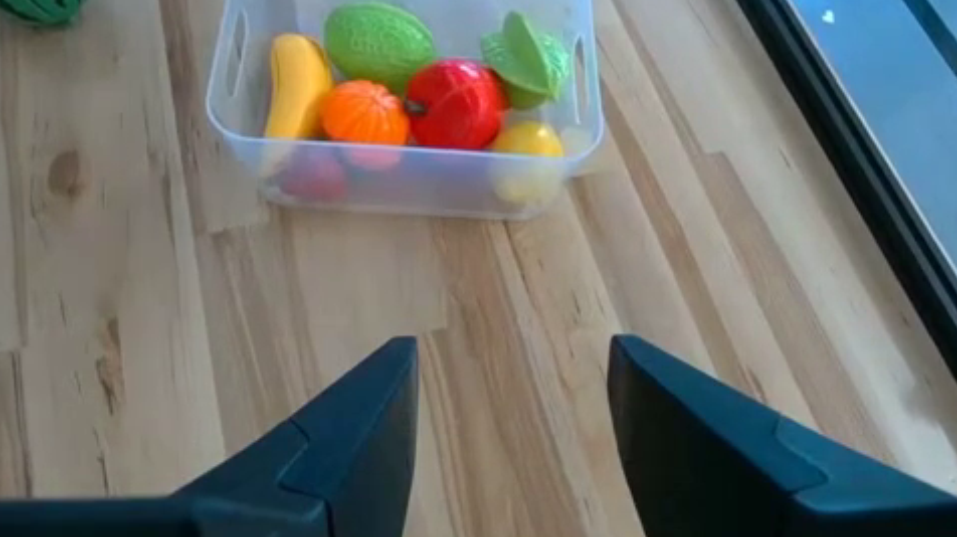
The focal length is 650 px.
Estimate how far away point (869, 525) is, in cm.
4.7
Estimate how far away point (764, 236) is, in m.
0.41
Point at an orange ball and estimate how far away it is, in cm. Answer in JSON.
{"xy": [360, 111], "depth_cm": 36.8}
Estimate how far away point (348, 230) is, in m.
0.38
